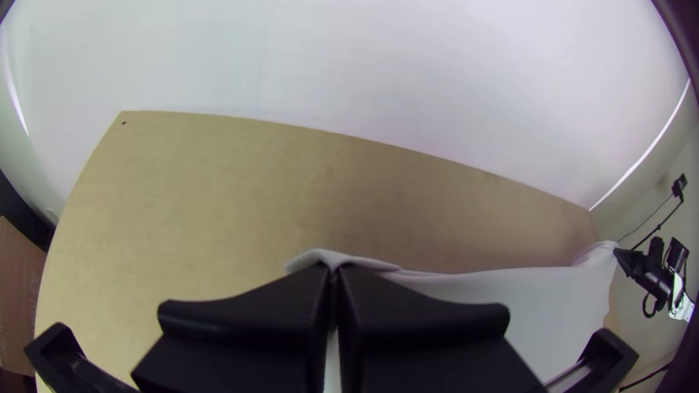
Q: Check if the point at (315, 295) is closer to camera than the point at (421, 92). Return JSON.
A: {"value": true}
Q: Check if the point at (177, 191) is closer to camera than the point at (414, 232). Return JSON.
A: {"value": true}
Q: Check if the point at (117, 225) is closer to camera than the point at (325, 140). Return JSON.
A: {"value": true}
Q: Distance from the point at (325, 140) to the point at (421, 92)? Answer in cm. Return JSON.
A: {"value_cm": 13.6}
Q: What's the depth to the point at (287, 287)? Answer in cm. Return JSON.
A: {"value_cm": 6.8}
